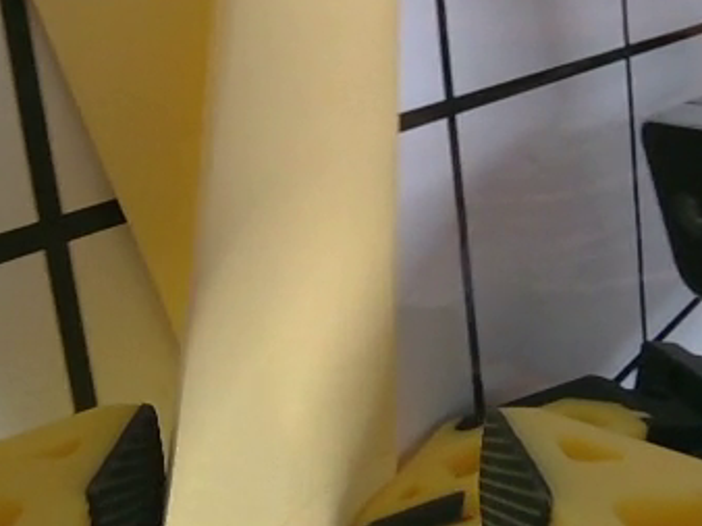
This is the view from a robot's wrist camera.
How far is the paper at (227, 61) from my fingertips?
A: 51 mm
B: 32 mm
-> A
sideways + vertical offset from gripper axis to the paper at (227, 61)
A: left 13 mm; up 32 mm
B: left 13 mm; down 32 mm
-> A
